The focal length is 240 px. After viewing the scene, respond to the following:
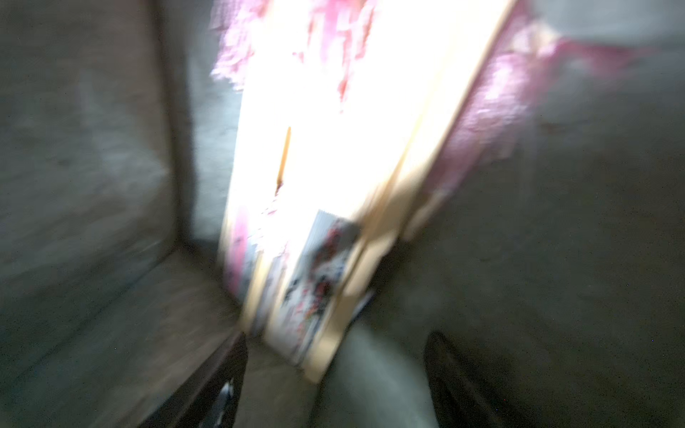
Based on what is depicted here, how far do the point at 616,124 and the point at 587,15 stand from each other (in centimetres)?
2.6

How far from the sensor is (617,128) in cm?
6.0

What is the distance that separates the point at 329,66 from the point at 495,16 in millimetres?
49

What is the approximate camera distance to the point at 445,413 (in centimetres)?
8.1

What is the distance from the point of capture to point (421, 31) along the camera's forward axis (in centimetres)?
7.0

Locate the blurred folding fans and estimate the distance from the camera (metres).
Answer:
[314,186], 0.102 metres

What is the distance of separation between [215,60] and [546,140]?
0.424 ft

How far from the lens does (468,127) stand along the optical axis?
0.076 m

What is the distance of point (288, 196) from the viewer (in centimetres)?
10.9

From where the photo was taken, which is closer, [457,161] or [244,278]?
[457,161]

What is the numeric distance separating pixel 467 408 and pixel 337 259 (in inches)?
2.46

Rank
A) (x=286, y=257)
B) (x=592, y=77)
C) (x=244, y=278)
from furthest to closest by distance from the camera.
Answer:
(x=244, y=278)
(x=286, y=257)
(x=592, y=77)

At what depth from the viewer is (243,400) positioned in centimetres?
12.1

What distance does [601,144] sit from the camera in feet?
0.204

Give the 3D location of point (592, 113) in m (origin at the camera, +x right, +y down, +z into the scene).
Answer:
(0.067, -0.023, 0.062)

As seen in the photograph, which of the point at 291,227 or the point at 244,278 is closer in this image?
the point at 291,227

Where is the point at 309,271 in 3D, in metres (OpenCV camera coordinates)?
(-0.013, 0.027, 0.115)

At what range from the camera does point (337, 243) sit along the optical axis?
0.105m
